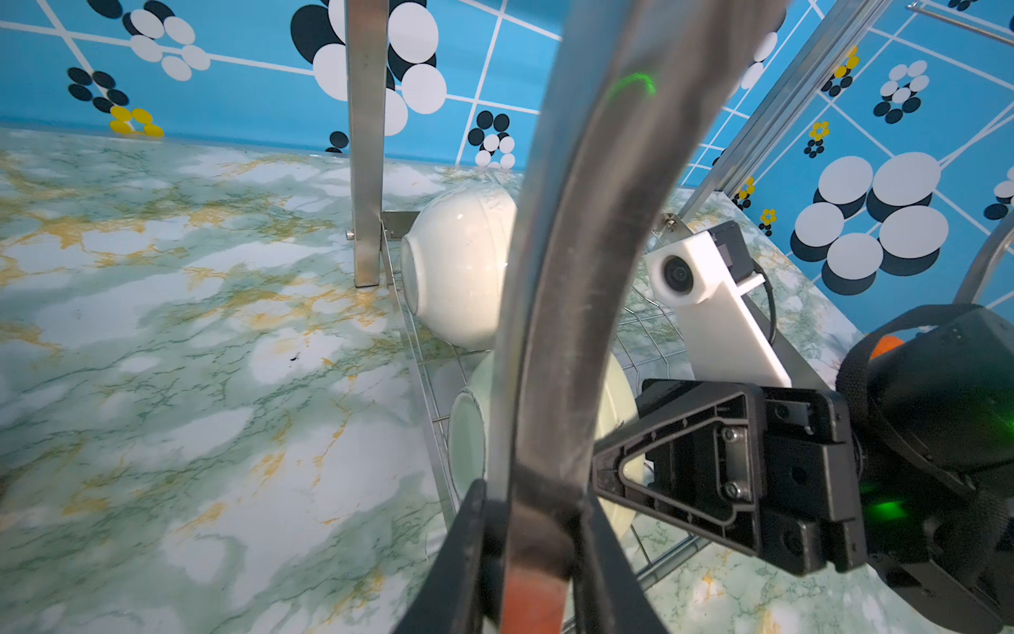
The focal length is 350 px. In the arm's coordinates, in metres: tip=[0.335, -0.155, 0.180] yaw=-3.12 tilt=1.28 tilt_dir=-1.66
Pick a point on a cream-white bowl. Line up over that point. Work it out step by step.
Cream-white bowl: at (456, 243)
Spot straight below the gripper: (523, 499)
Offset right in the picture ≈ -0.029 m
Offset up in the picture ≈ 0.147 m
Picture right, in the arm's axes = (cos(yaw), sin(yaw)) = (cos(-3.12), sin(-3.12)) = (-1.000, -0.022)
Picture up, in the arm's axes = (-sin(yaw), cos(yaw)) = (0.022, -1.000)
Move = offset right × picture right + offset up × picture up = -0.029 × (-1.000, -0.022) + 0.147 × (0.022, -1.000) = (0.032, -0.146) m
Goal = tip + move = (0.335, -0.155) + (0.032, -0.146) = (0.367, -0.301) m
Distance to move = √(0.032² + (-0.146)²) = 0.149 m
Lined up already (within 0.02 m)? 0.149 ≥ 0.02, so no
